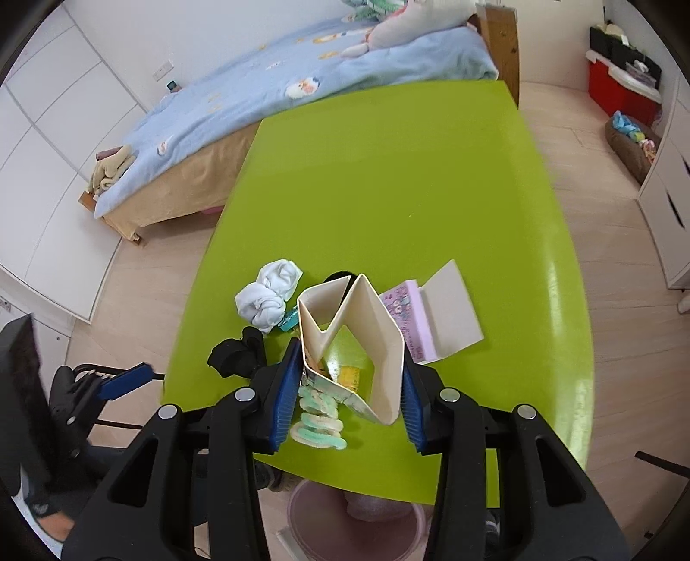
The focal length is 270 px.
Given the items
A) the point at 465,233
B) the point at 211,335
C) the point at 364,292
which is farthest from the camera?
the point at 211,335

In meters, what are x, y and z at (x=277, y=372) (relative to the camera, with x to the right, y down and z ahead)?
(-0.025, 0.034, 0.091)

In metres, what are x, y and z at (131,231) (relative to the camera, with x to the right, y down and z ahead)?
(-1.220, -0.272, 1.136)

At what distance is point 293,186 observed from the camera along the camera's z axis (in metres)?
0.331

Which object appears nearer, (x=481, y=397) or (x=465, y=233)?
(x=481, y=397)

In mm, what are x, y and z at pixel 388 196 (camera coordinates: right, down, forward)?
(47, -89, 272)

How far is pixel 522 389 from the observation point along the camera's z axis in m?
0.152

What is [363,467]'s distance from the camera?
0.534 feet

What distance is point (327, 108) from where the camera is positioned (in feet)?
1.361

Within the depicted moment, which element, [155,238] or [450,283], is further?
[155,238]

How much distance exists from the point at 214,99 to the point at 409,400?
46.44 inches

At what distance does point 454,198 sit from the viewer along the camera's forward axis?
24.4 cm

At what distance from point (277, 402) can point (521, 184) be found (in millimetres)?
295

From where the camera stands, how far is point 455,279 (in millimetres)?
179

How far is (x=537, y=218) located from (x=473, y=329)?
14.8 centimetres

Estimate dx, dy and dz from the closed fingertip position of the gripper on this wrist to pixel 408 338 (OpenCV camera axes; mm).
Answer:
(44, 6, 54)

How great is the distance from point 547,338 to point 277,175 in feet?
1.246

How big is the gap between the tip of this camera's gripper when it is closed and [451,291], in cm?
9.5

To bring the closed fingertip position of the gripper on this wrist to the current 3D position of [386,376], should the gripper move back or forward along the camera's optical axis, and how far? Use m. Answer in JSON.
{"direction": "back", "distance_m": 0.022}

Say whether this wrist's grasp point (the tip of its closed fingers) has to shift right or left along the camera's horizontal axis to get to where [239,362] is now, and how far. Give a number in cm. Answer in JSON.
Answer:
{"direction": "left", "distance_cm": 8.9}

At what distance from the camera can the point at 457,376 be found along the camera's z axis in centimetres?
17.5

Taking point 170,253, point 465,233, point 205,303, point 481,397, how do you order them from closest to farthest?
point 481,397 → point 465,233 → point 205,303 → point 170,253

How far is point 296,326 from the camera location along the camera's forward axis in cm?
23.5

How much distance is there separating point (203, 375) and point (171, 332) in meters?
0.813

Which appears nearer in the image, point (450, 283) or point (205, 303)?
point (450, 283)

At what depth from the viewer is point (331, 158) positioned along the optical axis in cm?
33.4

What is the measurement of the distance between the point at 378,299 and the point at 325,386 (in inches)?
1.84
